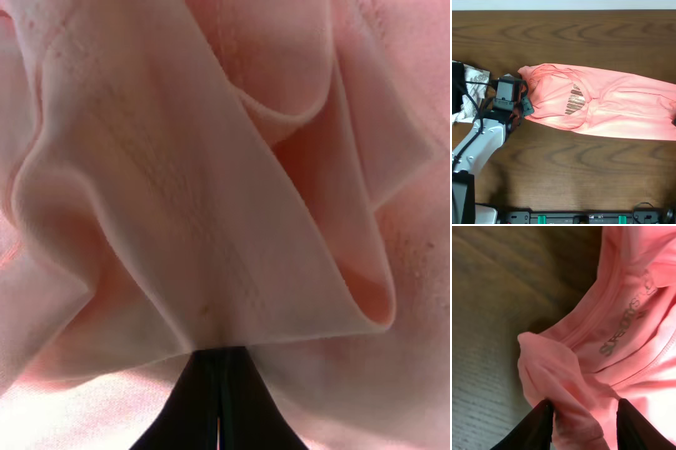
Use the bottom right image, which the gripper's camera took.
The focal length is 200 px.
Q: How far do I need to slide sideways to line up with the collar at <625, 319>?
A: From here, 0.035 m to the right.
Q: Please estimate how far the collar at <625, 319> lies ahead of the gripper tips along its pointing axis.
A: 0.075 m more.
